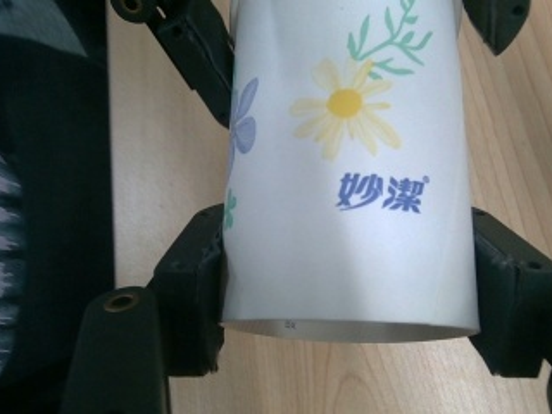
(1) Check which of point <489, 340> and point <111, 282> is farther from the camera. Answer in a sentence.
Solution: Of point <489, 340> and point <111, 282>, the one sitting further away is point <111, 282>.
(2) How much more distant than point <250, 130> is point <90, 92>? Answer in a sentence.
Solution: Relative to the camera, point <90, 92> is deeper than point <250, 130> by 0.188 m.
(3) What distance is point <304, 164> from the camera at? Answer in a sentence.
Solution: Point <304, 164> is at a depth of 0.067 m.
(4) Depth reading at point <106, 257>? Answer in a sentence.
Solution: Along the camera's viewing axis, point <106, 257> is 0.219 m out.
(5) how far away is point <492, 361> from the camera in this shot
Answer in a sentence.
Solution: Measured from the camera, point <492, 361> is 0.072 m away.
(6) What's the spatial distance between point <90, 92> and point <111, 282>? Answer in a sentence.
Solution: The 3D distance between point <90, 92> and point <111, 282> comes to 0.133 m.
